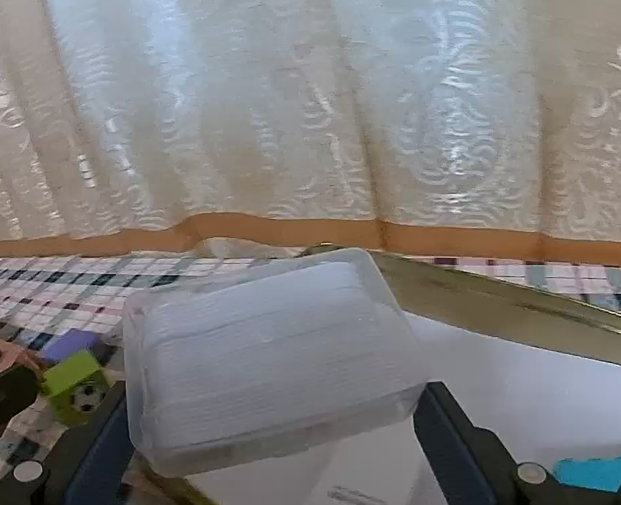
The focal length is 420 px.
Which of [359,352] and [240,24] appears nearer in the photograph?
[359,352]

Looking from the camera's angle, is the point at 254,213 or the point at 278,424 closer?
the point at 278,424

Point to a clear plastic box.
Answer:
[266,350]

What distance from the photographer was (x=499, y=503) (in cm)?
6.3

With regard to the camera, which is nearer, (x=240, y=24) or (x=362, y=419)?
(x=362, y=419)

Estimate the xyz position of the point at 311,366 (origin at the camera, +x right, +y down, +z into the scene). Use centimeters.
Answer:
(0.0, 3.0, 10.6)

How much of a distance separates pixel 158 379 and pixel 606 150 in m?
0.365

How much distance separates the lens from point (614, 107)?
25.8 cm

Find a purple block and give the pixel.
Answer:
[77, 344]

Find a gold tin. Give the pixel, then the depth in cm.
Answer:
(562,314), 22.3 cm

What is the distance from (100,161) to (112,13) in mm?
157

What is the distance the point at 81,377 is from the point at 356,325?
20.5 centimetres

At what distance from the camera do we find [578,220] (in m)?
0.318

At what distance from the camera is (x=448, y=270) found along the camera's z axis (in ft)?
0.867

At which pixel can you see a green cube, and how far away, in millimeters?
[77, 383], 226 millimeters

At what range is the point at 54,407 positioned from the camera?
0.720 feet

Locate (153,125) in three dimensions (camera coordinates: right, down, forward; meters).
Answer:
(-0.154, -0.129, 0.380)

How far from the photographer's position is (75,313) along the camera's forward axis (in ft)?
1.152

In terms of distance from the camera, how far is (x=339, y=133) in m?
0.330

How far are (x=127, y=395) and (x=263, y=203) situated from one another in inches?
12.25

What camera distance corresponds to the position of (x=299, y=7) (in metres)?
0.273
